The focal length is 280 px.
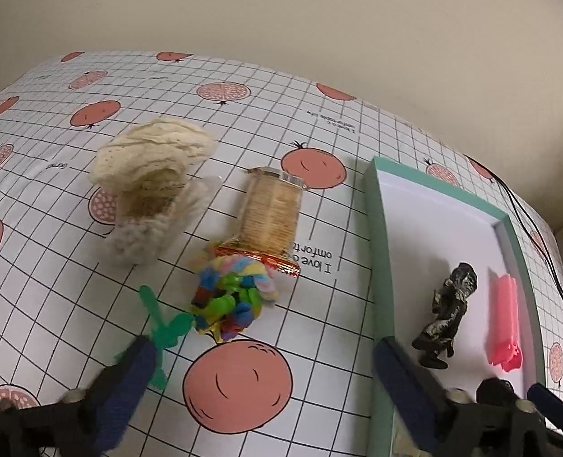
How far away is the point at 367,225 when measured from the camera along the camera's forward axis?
256 mm

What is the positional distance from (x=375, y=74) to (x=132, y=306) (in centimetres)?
49.2

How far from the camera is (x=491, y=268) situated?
0.27m

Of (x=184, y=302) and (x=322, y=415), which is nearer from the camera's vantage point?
(x=322, y=415)

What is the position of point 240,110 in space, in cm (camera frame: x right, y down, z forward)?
(-4.9, -15.0, 32.5)

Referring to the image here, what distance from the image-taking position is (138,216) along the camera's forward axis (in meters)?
0.17

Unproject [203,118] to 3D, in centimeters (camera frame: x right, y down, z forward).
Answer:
(-9.0, -13.2, 30.2)

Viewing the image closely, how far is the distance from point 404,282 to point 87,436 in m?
0.24

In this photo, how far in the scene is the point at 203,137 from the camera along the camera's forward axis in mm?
220

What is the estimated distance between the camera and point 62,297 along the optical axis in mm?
156

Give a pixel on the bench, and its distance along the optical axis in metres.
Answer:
(39,231), 0.180 metres

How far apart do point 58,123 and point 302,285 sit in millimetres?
373

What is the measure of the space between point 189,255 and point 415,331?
193 mm

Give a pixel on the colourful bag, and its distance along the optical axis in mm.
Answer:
(233, 294), 149 mm

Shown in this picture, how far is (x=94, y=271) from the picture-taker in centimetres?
17.5

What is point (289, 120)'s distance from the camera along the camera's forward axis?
33.1cm

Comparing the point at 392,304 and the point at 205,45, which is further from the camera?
the point at 205,45

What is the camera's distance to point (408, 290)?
221 mm

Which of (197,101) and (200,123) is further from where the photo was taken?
(197,101)
